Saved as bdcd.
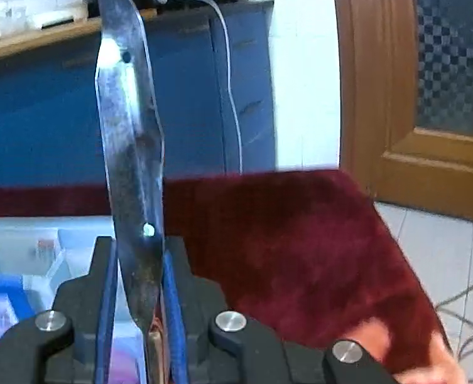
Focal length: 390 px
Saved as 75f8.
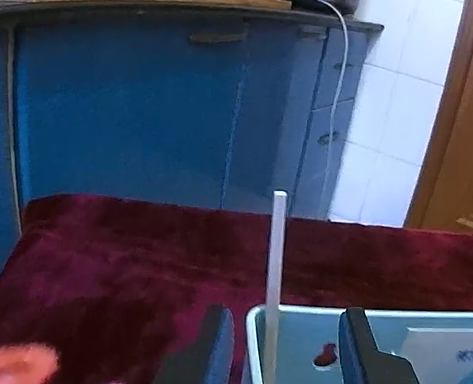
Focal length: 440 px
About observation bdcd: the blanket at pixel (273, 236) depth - 39.5 centimetres
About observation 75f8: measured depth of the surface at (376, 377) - 8.4 centimetres
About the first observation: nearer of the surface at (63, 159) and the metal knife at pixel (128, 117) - the metal knife at pixel (128, 117)
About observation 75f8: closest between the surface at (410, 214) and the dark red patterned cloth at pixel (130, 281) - the dark red patterned cloth at pixel (130, 281)
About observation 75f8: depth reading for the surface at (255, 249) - 39.6 centimetres
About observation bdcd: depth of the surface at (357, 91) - 135.2 centimetres
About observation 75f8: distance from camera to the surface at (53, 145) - 51.8 centimetres
